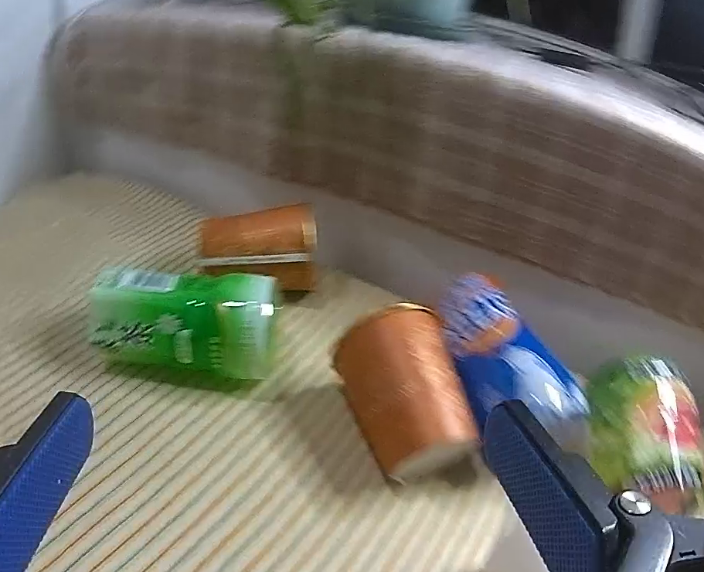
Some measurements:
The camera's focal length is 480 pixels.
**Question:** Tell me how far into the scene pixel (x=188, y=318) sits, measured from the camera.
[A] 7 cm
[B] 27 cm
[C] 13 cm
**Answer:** [B]

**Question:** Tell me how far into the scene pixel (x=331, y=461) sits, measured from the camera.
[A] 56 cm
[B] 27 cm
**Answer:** [B]

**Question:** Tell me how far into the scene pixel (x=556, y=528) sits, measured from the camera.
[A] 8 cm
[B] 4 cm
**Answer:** [A]

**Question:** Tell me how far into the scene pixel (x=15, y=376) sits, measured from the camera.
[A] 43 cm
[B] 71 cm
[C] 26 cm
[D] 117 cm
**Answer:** [C]

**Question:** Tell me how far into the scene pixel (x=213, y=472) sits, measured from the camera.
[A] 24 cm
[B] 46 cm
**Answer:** [A]

